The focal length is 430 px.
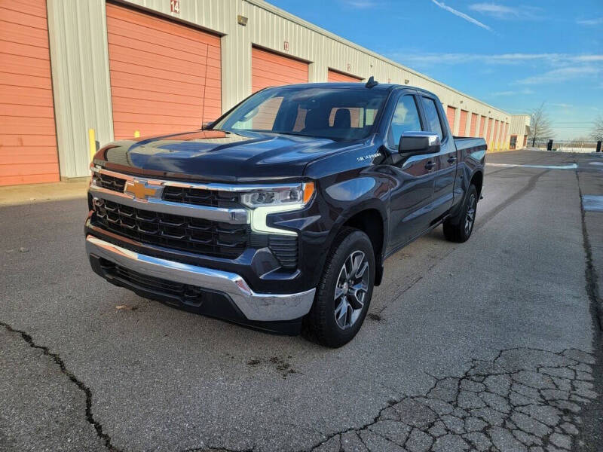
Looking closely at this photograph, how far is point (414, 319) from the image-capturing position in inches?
139

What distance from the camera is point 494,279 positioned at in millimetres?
4629

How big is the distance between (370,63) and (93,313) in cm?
2182

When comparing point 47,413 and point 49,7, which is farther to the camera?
point 49,7

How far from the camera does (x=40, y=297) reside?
366 centimetres

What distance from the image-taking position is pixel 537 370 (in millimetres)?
2824

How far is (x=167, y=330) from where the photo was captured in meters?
3.14

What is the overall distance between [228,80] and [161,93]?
257 cm

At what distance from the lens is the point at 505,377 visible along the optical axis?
8.96 ft

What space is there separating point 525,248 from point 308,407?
4.77 metres

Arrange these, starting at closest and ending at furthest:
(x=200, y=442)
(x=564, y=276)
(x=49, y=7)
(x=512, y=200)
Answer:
1. (x=200, y=442)
2. (x=564, y=276)
3. (x=49, y=7)
4. (x=512, y=200)

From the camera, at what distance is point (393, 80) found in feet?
84.8

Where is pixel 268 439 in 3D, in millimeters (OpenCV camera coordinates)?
(-159, 1034, 2094)

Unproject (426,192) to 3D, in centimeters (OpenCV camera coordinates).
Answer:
(122, -33, 422)

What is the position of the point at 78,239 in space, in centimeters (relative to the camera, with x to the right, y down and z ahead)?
(-288, 17, 559)

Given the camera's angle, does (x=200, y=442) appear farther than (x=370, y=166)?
No

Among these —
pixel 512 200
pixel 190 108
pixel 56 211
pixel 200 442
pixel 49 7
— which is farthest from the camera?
pixel 190 108

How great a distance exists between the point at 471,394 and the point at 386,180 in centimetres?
157

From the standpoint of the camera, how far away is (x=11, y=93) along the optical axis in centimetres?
909

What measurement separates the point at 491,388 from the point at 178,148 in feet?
8.03

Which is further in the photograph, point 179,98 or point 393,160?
point 179,98

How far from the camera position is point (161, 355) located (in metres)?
2.81

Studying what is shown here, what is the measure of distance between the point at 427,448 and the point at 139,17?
12.0 metres
